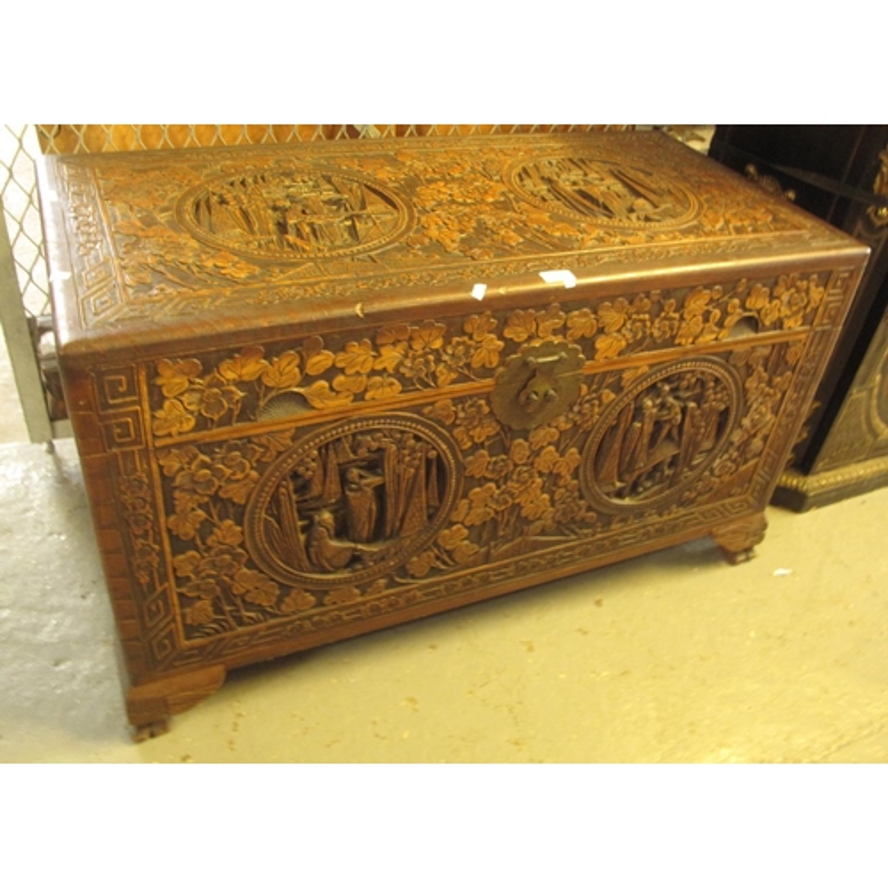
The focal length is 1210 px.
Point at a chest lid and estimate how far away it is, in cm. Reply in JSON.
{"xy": [389, 233], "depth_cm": 146.1}
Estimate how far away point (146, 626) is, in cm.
142.5
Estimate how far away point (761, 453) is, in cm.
172.0
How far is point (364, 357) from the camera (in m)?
1.357
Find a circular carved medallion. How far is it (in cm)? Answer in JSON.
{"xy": [293, 214], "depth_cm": 147.8}
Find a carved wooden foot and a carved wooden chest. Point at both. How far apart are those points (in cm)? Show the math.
Carved wooden foot: at (169, 698), depth ≈ 149.6 cm
Carved wooden chest: at (418, 375), depth ≈ 139.5 cm
Offset across the image ≈ 50.0 cm
Depth offset = 149.6 - 139.5 = 10.1 cm
Total distance = √(offset across the image² + depth offset²) = √(50.0² + 10.1²) = 51.0 cm
